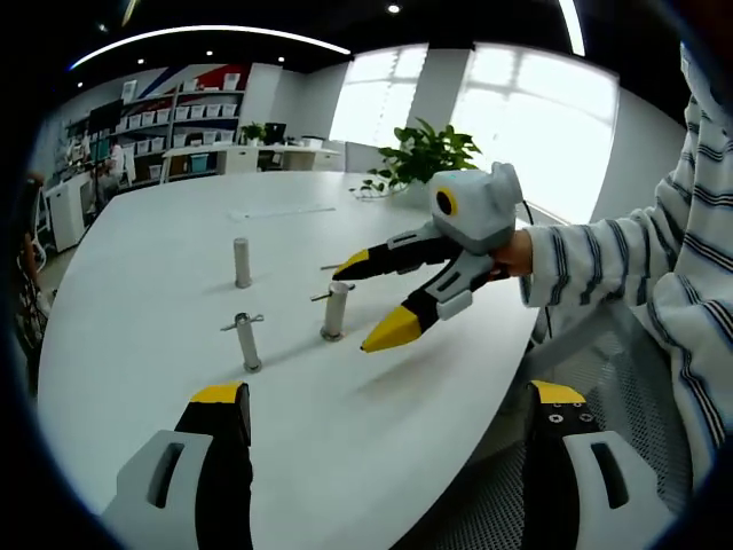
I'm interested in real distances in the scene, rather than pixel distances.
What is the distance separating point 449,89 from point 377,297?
2930mm

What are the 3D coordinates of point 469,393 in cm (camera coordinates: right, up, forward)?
(9.4, -12.4, 23.6)

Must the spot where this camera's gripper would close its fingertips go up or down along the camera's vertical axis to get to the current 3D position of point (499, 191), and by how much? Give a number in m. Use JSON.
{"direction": "up", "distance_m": 0.131}

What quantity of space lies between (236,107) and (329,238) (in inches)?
194.48

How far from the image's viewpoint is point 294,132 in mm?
4399

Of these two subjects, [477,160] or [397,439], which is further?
[477,160]

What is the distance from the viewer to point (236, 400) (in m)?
0.079

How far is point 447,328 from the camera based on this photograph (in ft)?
1.072

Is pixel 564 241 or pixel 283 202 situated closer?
pixel 564 241

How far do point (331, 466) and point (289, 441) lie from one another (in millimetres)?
39

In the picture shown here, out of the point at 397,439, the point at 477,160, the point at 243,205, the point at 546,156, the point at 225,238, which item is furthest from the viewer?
the point at 477,160

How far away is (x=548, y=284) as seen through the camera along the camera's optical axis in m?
0.225

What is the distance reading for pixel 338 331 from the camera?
258 millimetres

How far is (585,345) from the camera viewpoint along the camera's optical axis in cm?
22.4

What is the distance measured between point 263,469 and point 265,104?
5568mm

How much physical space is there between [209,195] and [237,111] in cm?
454.1

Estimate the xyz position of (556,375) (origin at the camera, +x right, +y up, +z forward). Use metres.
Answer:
(0.232, -0.127, 0.249)

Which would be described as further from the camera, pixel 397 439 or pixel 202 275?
pixel 202 275

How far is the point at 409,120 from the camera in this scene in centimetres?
257.8

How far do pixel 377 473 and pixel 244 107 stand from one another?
543.1 centimetres

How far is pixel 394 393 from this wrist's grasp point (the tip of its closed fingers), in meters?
0.117

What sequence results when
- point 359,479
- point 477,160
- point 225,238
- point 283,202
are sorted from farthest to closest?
point 477,160 > point 283,202 > point 225,238 > point 359,479

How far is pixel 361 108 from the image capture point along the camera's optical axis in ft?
10.358

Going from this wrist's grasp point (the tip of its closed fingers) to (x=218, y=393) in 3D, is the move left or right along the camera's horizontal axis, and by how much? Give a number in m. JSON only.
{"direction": "left", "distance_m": 0.075}

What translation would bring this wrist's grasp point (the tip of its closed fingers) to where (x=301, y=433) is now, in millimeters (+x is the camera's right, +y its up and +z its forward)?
(-70, -66, 47)

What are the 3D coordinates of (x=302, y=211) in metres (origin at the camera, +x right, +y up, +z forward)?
(-0.207, 0.178, 0.586)

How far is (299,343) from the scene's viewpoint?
0.800ft
